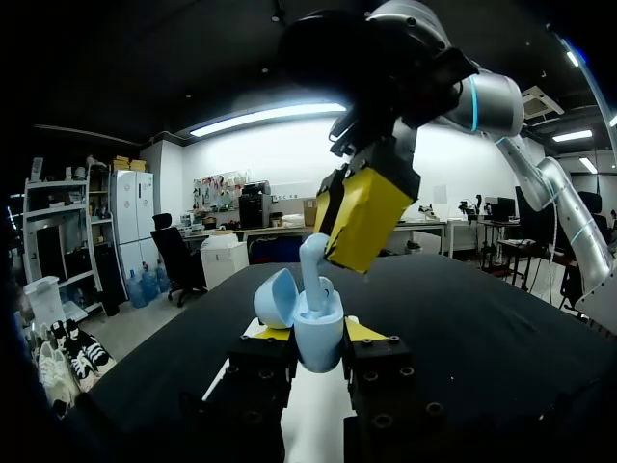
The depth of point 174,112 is 2354 millimetres.
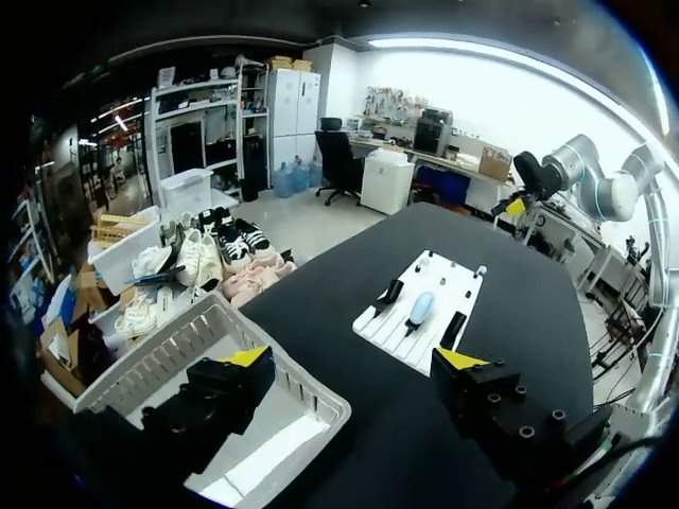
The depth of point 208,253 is 731 millimetres.
